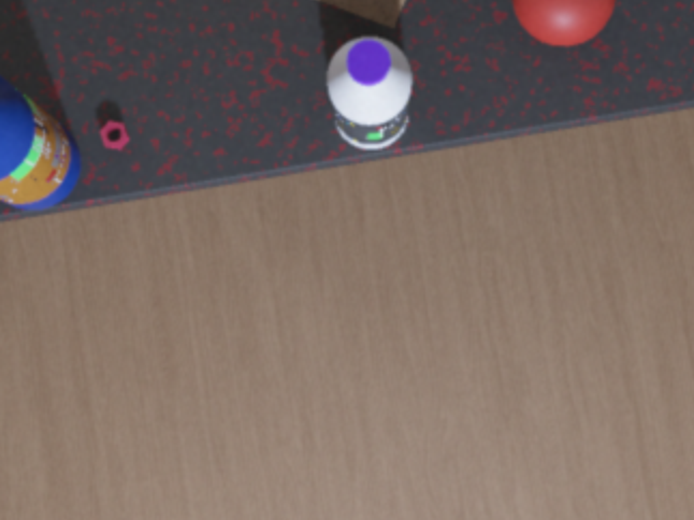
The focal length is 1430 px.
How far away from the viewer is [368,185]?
185.1 centimetres

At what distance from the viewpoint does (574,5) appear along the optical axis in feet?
3.538

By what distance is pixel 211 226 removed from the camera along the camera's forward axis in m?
1.852

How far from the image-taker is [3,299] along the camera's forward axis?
6.072 ft
